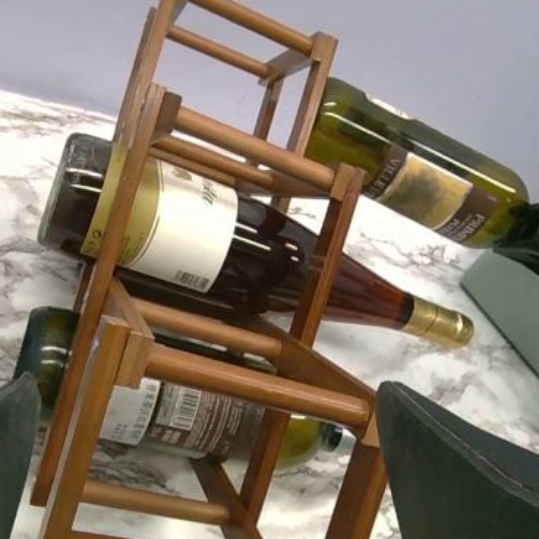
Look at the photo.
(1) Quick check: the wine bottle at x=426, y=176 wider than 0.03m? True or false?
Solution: true
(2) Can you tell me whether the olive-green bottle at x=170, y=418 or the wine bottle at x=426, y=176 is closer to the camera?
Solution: the olive-green bottle
